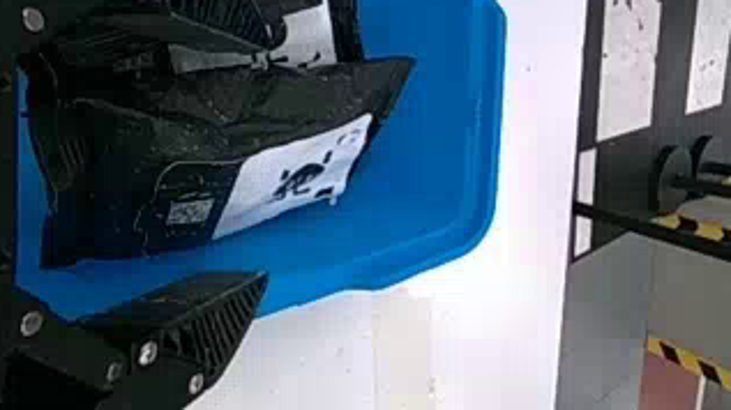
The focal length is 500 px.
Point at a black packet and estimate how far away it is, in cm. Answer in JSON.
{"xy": [155, 143], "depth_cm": 14.7}
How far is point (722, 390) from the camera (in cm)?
348.0
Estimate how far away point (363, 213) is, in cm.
24.8
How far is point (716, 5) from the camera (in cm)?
226.7
